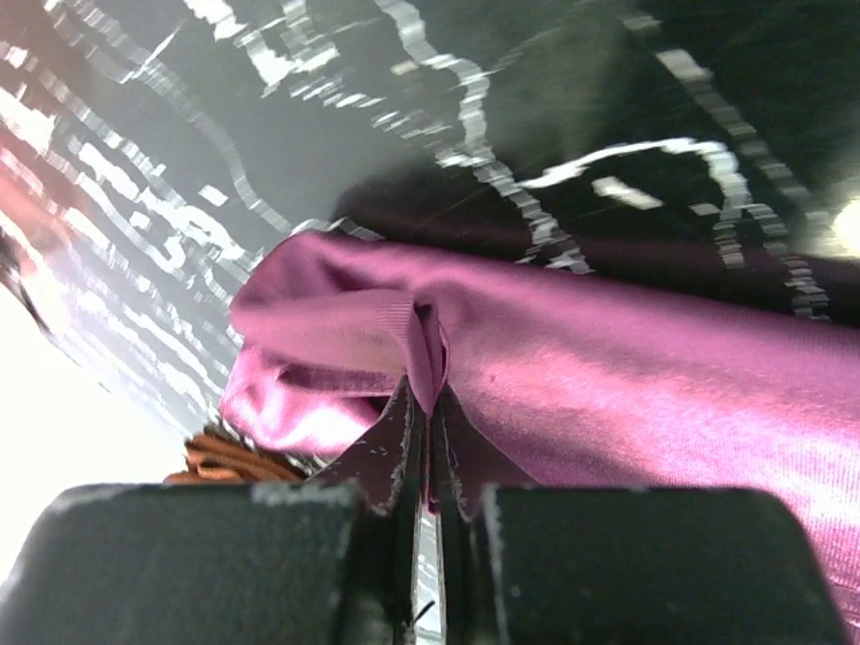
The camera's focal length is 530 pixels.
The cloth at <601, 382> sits 5.1 cm from the gripper's fingertips.
